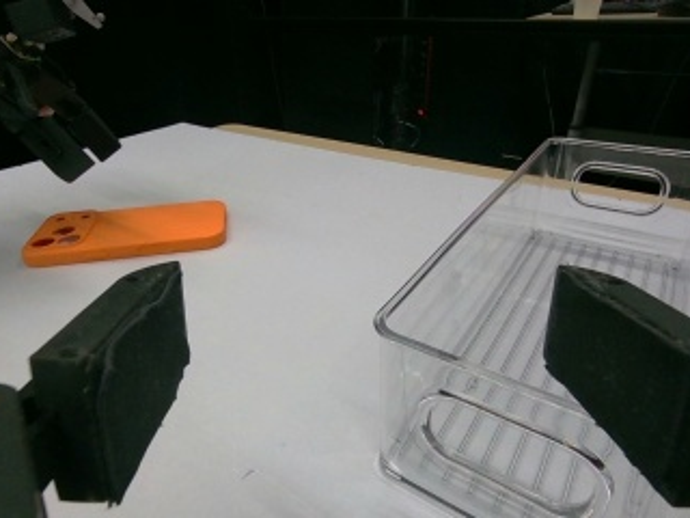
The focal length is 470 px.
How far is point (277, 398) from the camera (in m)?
0.227
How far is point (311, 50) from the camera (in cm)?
166.5
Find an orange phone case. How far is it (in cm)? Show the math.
Location: (83, 236)
Edges: (27, 242), (224, 222)
Apparent size = sqrt((224 - 27)^2 + (242 - 222)^2) = 198 px
Physical size: about 15.1 cm
Distance = focal length * physical size / apparent size = 470 * 15.1 / 198 = 35.8 cm
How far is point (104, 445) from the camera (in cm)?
6.3
